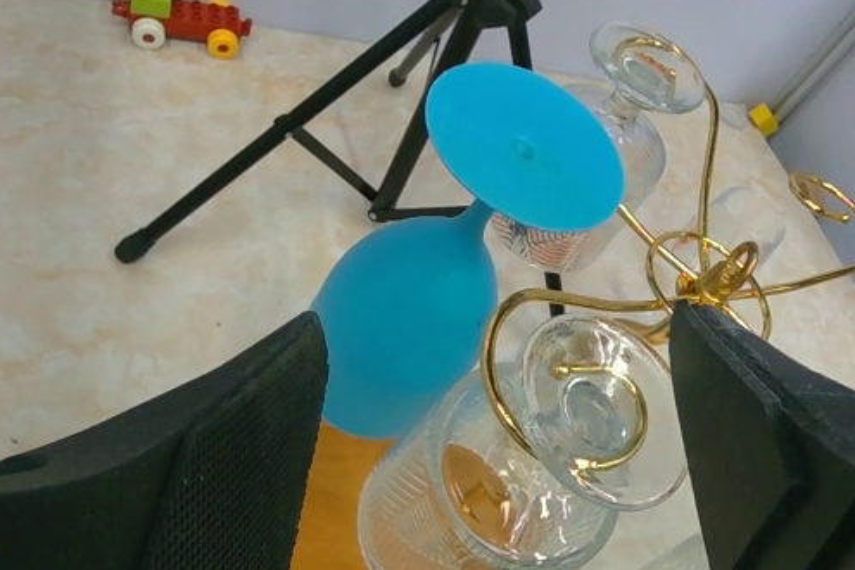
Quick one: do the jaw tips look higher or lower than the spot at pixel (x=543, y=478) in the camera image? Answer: higher
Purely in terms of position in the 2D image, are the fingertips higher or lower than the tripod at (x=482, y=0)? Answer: lower
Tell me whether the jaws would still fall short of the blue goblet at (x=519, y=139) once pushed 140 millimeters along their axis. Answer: no
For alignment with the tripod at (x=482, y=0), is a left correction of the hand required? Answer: yes
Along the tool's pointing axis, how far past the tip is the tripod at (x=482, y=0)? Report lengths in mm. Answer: 321 millimeters
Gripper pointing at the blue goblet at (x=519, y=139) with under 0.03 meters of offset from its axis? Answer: no
